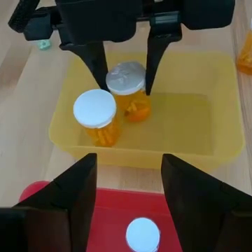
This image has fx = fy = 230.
Along the viewing direction, how far away is the yellow bin @ (x=218, y=133) (millimeters)?

266

Looking at the image, is the yellow bin @ (x=218, y=133) situated on the gripper's left or right?

right

